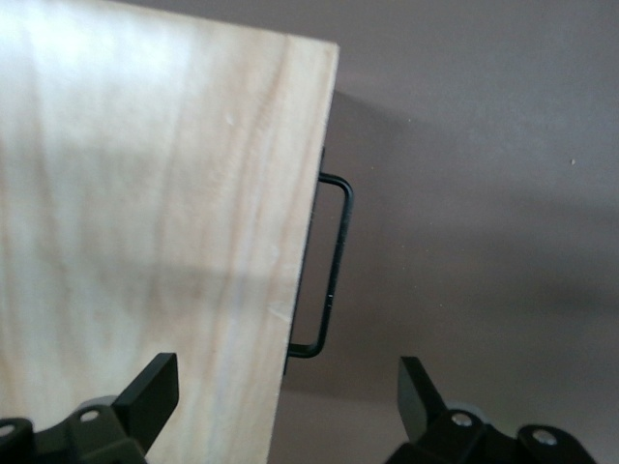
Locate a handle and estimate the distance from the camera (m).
(335, 261), 0.332 meters
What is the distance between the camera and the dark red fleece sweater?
not visible
